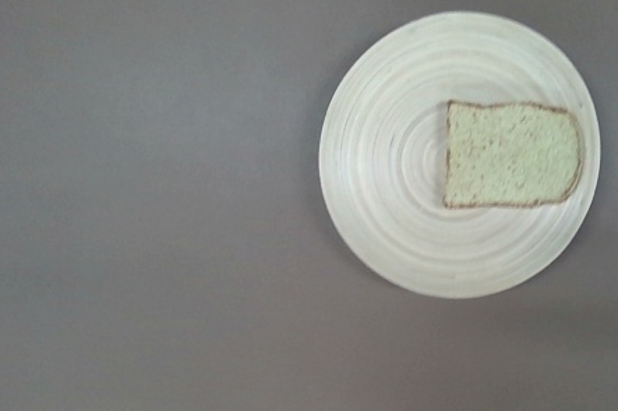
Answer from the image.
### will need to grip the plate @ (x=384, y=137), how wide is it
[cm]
30.2

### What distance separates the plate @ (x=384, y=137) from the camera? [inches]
23.8

